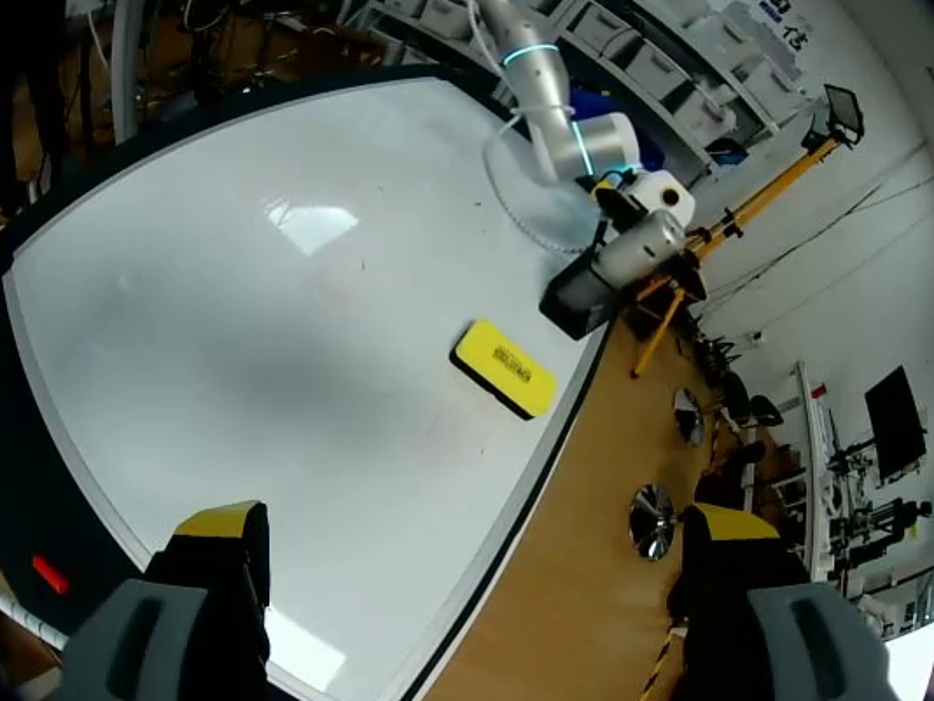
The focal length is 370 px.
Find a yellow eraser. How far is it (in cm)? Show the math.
Pixel: (504, 367)
Endpoints: (461, 333), (549, 408)
Apparent size = √((549 − 461)² + (408 − 333)²) = 116 px
Actual size ≈ 11.6 cm
Depth = focal length × actual size / apparent size = 370 × 11.6 / 116 = 37.0 cm
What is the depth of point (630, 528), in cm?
139.0
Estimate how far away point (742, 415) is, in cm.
155.3
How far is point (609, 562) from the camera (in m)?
1.267
